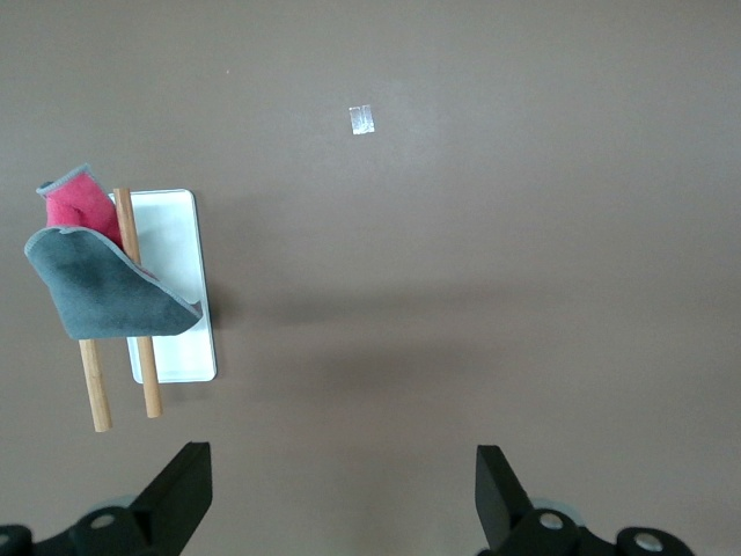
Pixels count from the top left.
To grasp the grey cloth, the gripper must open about 0.09 metres.
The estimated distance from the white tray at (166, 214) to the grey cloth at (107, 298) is 0.15 metres.
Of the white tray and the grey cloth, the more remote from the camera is the white tray.
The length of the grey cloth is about 0.14 metres.
